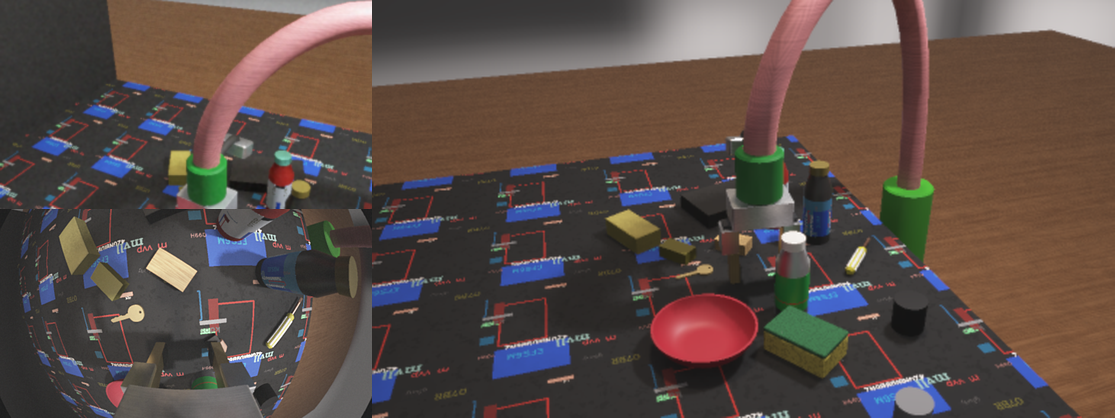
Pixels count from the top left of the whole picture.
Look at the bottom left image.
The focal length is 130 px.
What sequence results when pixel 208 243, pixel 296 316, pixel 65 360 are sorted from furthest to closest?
pixel 65 360 → pixel 296 316 → pixel 208 243

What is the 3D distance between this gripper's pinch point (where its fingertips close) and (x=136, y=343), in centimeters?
8.1

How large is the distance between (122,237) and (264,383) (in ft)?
1.207

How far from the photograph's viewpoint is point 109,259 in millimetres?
148

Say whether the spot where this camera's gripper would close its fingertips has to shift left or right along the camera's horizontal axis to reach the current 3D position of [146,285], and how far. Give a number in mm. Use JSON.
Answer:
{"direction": "left", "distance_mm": 55}

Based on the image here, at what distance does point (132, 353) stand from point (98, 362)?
9.2 cm

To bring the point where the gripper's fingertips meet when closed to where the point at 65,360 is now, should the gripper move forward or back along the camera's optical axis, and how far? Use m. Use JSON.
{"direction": "forward", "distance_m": 0.036}

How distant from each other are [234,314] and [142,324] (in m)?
0.129

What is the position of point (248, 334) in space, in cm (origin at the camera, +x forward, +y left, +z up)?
(17.5, -9.4, -3.1)

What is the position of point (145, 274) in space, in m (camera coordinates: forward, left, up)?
(0.155, 0.054, 0.051)

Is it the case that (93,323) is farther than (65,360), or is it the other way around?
(65,360)

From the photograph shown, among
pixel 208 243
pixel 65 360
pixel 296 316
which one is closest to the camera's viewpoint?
pixel 208 243

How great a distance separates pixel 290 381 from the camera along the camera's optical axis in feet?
0.693

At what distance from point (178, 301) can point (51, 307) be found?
0.965 ft

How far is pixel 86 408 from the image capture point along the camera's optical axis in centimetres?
26.4

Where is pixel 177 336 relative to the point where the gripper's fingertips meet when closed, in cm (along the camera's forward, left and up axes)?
(0.9, 1.6, 1.6)

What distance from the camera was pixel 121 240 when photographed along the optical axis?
0.141 meters

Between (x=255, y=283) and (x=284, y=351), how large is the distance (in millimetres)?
154

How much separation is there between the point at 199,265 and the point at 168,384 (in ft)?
0.658

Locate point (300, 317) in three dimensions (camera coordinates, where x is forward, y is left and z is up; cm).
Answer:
(16.8, -21.4, -0.8)

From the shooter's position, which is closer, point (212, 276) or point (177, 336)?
point (212, 276)

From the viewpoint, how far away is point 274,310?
165mm

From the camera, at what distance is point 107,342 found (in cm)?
18.3

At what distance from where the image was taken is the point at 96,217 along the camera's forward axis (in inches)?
5.03

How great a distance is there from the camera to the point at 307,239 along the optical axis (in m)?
0.129

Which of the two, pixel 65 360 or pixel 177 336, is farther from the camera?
pixel 65 360

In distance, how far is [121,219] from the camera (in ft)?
0.434
